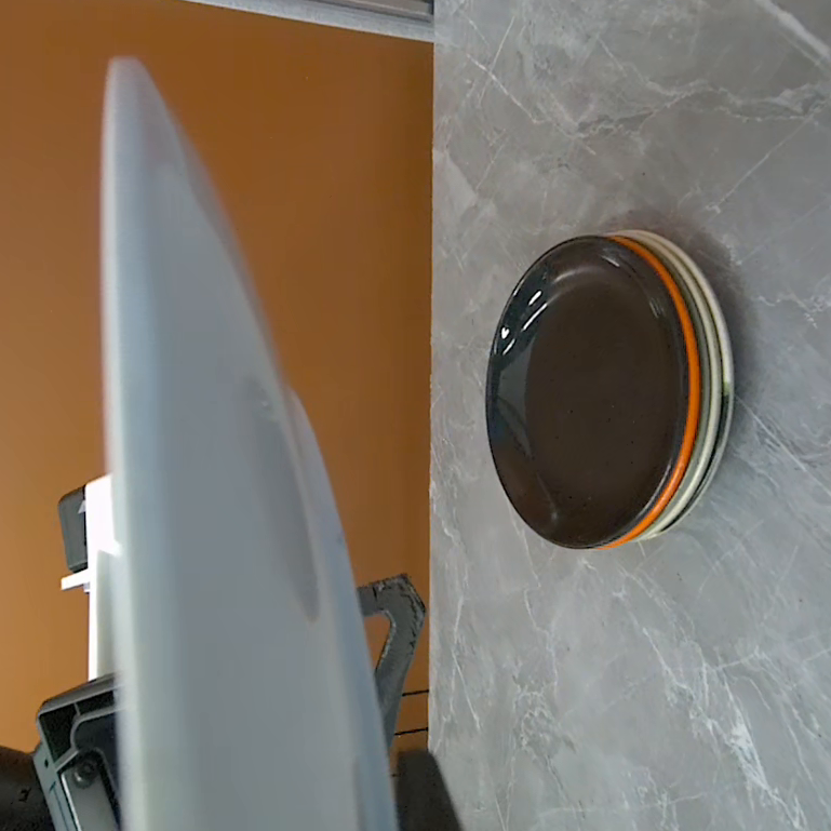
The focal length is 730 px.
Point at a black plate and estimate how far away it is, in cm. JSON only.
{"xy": [588, 385], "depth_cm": 39.1}
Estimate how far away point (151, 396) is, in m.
0.062
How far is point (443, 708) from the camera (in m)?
0.615
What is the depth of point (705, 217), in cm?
35.3
